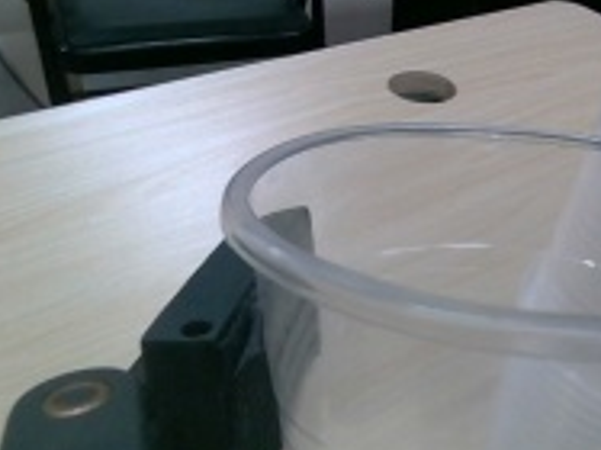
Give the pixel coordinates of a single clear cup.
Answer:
(522, 358)

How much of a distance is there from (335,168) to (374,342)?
0.147 ft

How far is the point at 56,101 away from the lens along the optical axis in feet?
3.74

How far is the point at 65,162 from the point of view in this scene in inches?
16.34

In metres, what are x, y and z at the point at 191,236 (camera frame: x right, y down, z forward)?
(-0.052, 0.005, 0.364)

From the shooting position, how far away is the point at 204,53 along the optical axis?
44.50 inches

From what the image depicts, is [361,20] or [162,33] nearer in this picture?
[162,33]

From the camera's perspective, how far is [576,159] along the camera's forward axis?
0.392 ft

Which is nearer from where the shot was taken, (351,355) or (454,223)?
(351,355)

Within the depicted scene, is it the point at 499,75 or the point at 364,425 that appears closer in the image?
the point at 364,425

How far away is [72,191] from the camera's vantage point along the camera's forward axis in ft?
1.29

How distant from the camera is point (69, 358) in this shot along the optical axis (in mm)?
306

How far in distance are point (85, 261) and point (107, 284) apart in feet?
0.07

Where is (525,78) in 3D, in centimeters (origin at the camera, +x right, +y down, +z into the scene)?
(16.9, -11.1, 50.5)

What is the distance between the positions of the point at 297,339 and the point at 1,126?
41.6cm

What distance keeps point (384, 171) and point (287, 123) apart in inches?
13.48

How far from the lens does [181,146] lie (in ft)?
1.41

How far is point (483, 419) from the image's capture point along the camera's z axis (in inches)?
2.37
